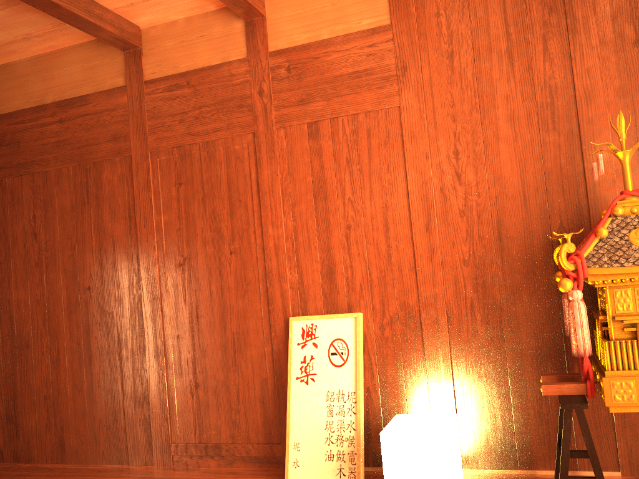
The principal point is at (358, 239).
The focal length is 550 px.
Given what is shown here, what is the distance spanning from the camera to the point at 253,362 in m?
2.96

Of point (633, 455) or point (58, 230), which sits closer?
point (633, 455)

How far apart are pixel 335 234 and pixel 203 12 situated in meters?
1.49

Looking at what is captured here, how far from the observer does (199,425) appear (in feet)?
10.0

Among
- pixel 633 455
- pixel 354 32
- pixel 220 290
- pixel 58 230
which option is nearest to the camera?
pixel 633 455

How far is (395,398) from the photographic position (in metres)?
2.71

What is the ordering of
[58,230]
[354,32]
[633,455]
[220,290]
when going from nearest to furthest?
[633,455]
[354,32]
[220,290]
[58,230]

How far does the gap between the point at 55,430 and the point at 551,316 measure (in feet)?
9.71

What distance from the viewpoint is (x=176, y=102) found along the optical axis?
3139 mm

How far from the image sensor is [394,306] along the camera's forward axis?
2.73 meters

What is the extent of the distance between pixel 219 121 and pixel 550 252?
6.13 feet

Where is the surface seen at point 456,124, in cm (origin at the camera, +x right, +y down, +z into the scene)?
(47, -55, 266)

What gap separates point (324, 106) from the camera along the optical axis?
286 centimetres

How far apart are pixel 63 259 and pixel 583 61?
10.1 ft

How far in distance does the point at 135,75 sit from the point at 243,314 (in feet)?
5.07

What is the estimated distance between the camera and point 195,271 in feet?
10.1

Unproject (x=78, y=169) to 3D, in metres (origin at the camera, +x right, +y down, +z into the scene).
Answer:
(-1.69, -0.42, 3.35)

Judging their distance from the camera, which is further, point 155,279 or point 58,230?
point 58,230

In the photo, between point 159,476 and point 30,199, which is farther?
point 30,199

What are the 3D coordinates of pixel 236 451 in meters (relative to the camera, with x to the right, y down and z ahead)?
(-0.65, 1.14, 2.96)

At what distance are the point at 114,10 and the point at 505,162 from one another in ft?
7.39

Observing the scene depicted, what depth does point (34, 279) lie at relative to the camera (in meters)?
3.43

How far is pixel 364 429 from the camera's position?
2.76 metres
